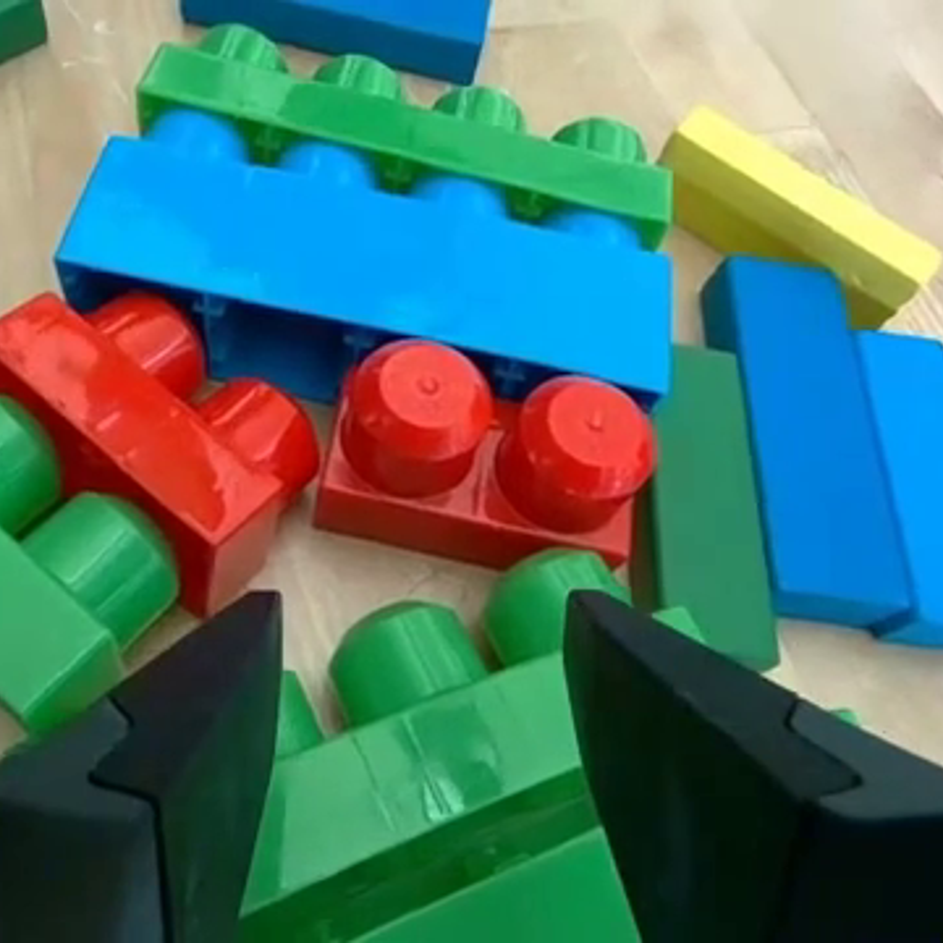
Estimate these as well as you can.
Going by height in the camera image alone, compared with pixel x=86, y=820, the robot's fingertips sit higher.
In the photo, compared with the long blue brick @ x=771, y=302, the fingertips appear lower.
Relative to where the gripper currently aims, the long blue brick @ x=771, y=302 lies 4 inches right and 1 inch up.
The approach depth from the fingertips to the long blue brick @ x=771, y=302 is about 4 inches.
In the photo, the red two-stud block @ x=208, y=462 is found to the left of the gripper.
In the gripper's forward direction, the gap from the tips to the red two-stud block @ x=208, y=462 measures 2 inches.
